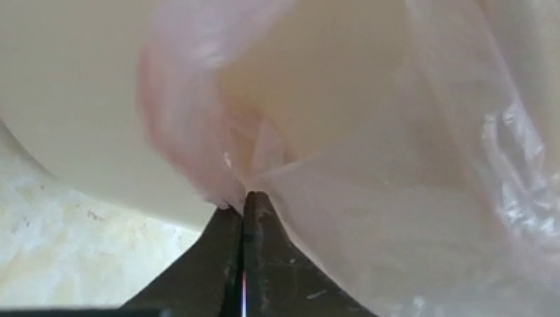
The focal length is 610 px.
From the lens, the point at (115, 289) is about 31.6 cm away.
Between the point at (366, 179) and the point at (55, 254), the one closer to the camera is the point at (366, 179).
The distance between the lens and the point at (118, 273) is 31.7 cm.
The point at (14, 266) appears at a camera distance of 27.2 cm.
